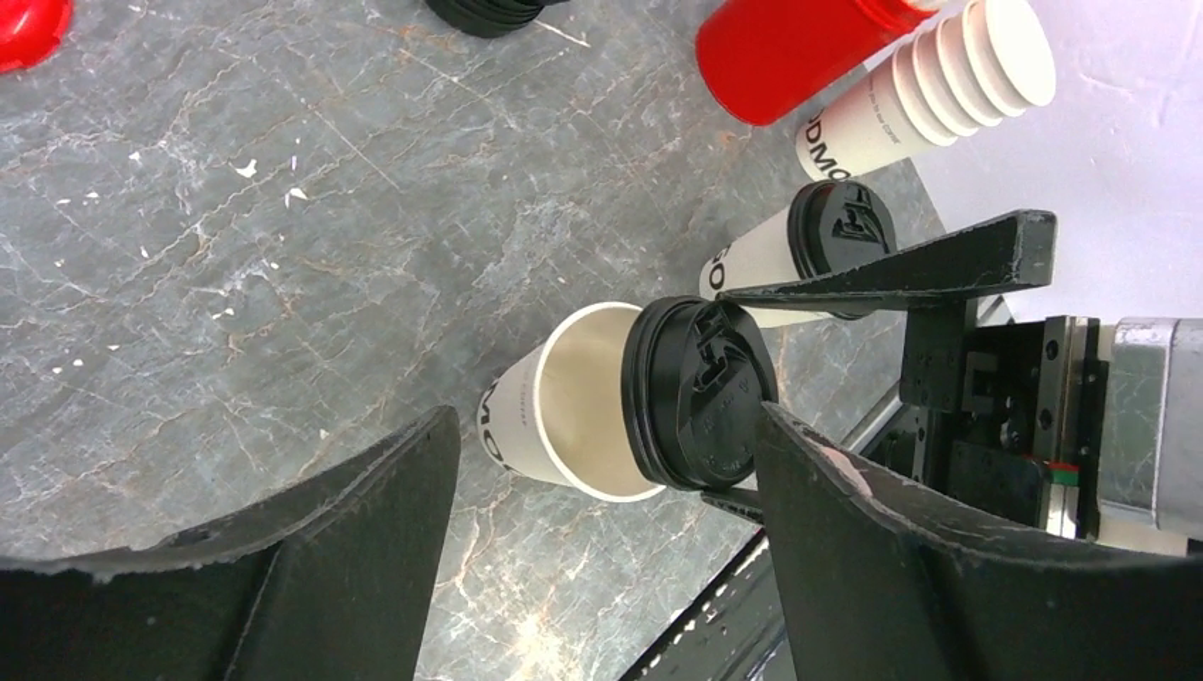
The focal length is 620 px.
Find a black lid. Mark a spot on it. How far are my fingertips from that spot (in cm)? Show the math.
Where the fingertips would meet: pixel (603, 419), depth ≈ 14.9 cm
Black lid: pixel (700, 379), depth ≈ 24.2 cm
Ahead = object depth - fingertip depth = 24.2 - 14.9 = 9.3 cm
Right of the fingertips ≈ 3.7 cm
Down from the fingertips ≈ -0.4 cm
Straight-line distance = √(ahead² + right² + down²) = √(9.3² + 3.7² + (-0.4)²) = 10.0 cm
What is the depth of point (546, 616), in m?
0.35
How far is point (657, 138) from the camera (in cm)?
47.0
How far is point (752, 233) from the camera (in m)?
0.42
